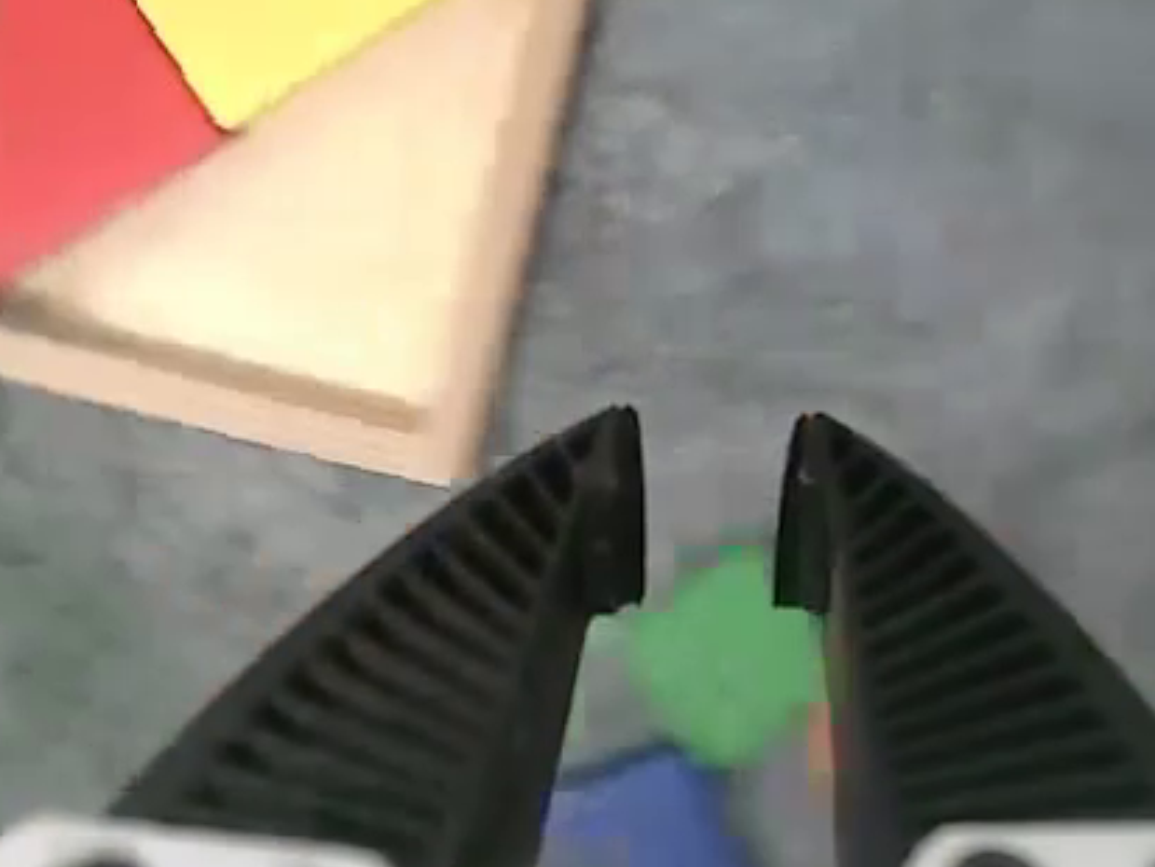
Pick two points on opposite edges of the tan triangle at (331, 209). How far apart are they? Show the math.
Actual size ≈ 6.3 cm
Opposite edges: (268, 115), (443, 375)
Size in pixels = √((443 − 268)² + (375 − 115)²) = 313 px
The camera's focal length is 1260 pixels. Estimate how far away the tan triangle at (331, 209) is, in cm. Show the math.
Distance from the camera = focal length × actual size ÷ size in pixels = 1260 × 6.3 ÷ 313 = 25.4 cm
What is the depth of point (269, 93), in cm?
24.9
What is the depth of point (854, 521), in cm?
10.9
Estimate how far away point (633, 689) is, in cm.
27.2
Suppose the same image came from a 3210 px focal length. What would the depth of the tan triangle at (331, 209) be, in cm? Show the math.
Distance from the camera = focal length × actual size ÷ size in pixels = 3210 × 6.3 ÷ 313 = 64.6 cm
